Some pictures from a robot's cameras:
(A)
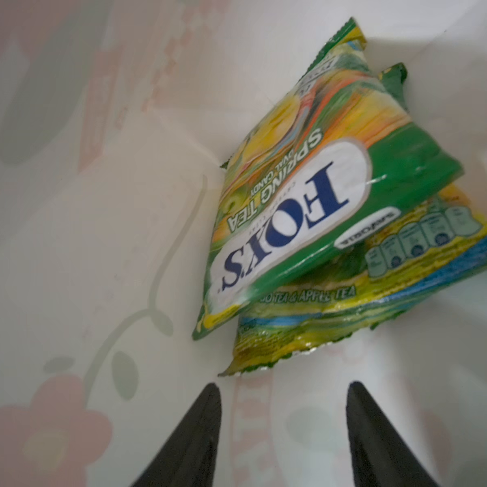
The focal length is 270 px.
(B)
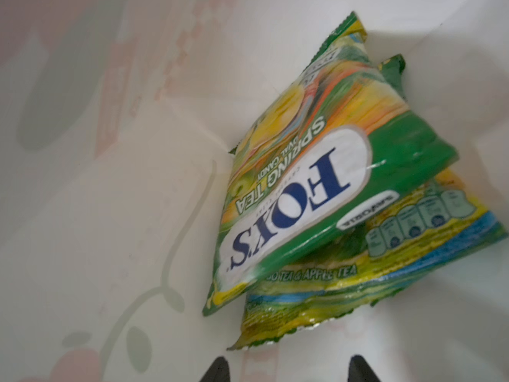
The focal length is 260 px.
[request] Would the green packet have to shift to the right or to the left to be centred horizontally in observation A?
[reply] left
